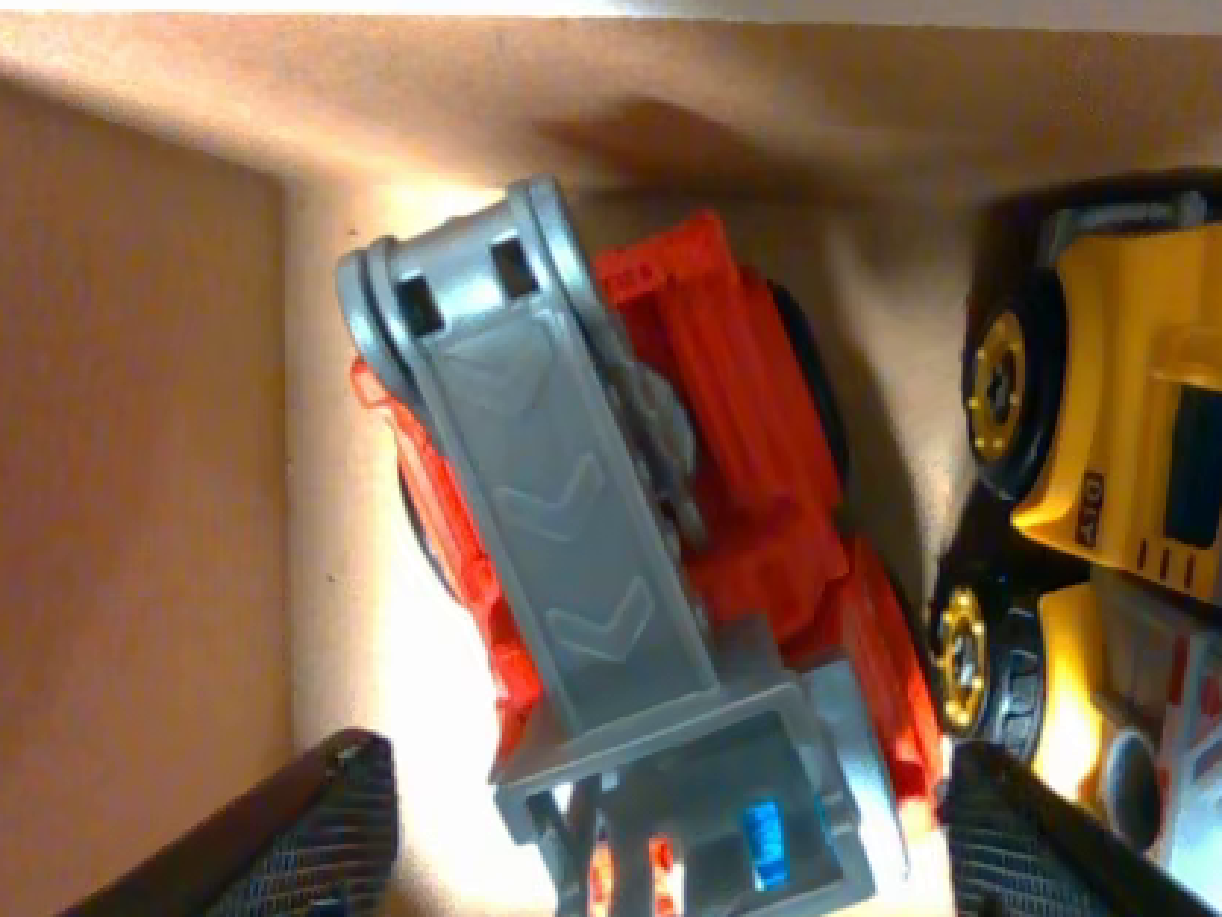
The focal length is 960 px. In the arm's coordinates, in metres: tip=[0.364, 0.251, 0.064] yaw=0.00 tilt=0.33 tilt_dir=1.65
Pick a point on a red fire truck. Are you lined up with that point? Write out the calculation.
Red fire truck: pixel (618, 559)
Where the gripper would land: (664, 775)
Error right in the picture ≈ -0.005 m
Error up in the picture ≈ 0.024 m
Picture right, in the arm's axes = (cos(yaw), sin(yaw)) = (cos(0.00), sin(0.00)) = (1.000, 0.000)
Picture up, in the arm's axes = (-sin(yaw), cos(yaw)) = (0.000, 1.000)
Move = error right * picture right + error up * picture up = -0.005 * (1.000, 0.000) + 0.024 * (0.000, 1.000) = (-0.005, 0.024) m
Goal = tip + move = (0.364, 0.251) + (-0.005, 0.024) = (0.359, 0.275) m
Distance to move = sqrt((-0.005)^2 + 0.024^2) = 0.025 m
Lined up (within 0.02 m)? 0.025 >= 0.02, so no
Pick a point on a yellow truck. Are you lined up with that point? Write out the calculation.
Yellow truck: pixel (1202, 380)
Where the gripper would land: (664, 775)
Error right in the picture ≈ 0.059 m
Error up in the picture ≈ 0.043 m
Picture right, in the arm's axes = (cos(yaw), sin(yaw)) = (cos(0.00), sin(0.00)) = (1.000, 0.000)
Picture up, in the arm's axes = (-sin(yaw), cos(yaw)) = (0.000, 1.000)
Move = error right * picture right + error up * picture up = 0.059 * (1.000, 0.000) + 0.043 * (0.000, 1.000) = (0.059, 0.043) m
Goal = tip + move = (0.364, 0.251) + (0.059, 0.043) = (0.423, 0.294) m
Distance to move = sqrt(0.059^2 + 0.043^2) = 0.073 m
Lined up (within 0.02 m)? 0.073 >= 0.02, so no
